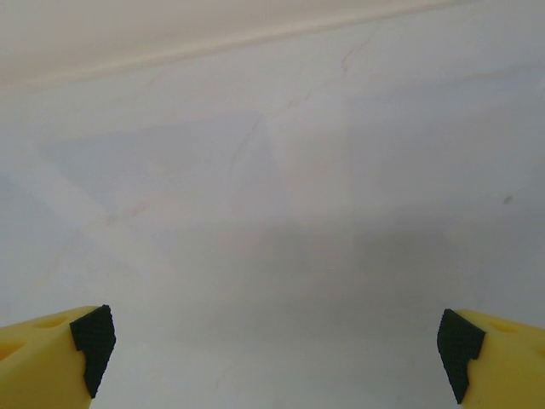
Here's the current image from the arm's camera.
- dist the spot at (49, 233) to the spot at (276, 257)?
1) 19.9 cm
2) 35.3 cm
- 1
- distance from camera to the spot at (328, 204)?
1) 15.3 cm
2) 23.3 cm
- 2
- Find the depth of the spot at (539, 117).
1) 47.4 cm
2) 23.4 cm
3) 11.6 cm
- 2
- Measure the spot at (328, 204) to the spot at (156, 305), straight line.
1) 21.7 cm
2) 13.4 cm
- 2
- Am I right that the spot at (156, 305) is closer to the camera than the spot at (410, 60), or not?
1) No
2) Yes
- 2
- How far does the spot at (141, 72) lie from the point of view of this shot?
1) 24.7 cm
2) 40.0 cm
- 2
